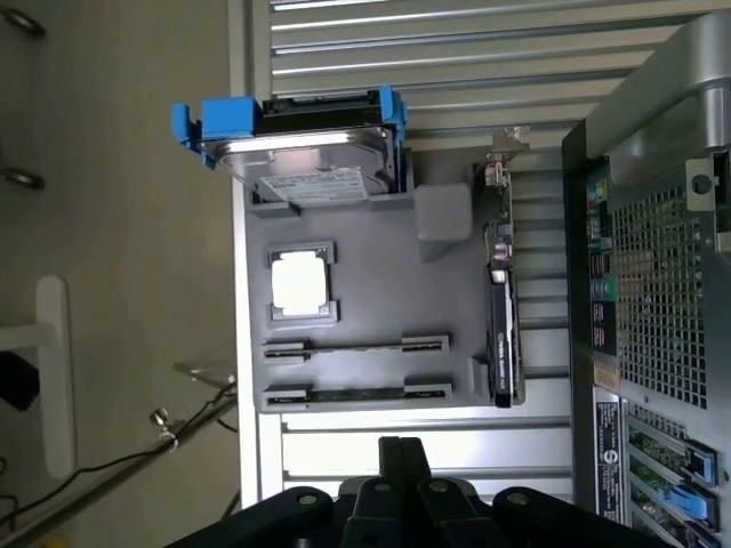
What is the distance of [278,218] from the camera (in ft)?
1.218

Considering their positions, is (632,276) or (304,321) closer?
(632,276)

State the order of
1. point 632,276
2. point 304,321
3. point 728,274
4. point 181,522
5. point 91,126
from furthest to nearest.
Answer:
point 91,126, point 181,522, point 304,321, point 632,276, point 728,274

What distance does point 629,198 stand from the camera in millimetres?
278

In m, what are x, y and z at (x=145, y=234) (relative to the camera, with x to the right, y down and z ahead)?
(-0.639, -0.131, 1.306)

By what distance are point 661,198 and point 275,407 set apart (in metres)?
0.287

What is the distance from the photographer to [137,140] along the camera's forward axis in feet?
4.349

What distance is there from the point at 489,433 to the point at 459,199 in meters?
0.222

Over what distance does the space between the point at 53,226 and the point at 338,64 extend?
52.34 inches

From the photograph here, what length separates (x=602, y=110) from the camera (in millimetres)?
280

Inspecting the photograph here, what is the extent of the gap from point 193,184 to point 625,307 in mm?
1242

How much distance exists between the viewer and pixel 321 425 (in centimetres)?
37.5

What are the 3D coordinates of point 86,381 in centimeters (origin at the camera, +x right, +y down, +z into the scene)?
(-81.7, 30.1, 130.6)

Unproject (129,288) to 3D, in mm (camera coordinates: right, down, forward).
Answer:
(-685, 26, 1302)

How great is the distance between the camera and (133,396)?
1.287m

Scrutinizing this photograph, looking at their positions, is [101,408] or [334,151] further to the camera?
[101,408]

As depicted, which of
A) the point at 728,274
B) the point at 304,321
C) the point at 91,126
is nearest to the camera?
the point at 728,274

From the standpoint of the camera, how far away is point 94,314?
4.304 ft

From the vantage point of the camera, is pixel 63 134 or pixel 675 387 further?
pixel 63 134

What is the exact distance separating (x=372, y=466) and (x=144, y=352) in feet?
3.680

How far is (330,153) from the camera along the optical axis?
0.238 m

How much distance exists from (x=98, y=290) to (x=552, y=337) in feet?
4.379

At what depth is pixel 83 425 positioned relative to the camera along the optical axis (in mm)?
1303
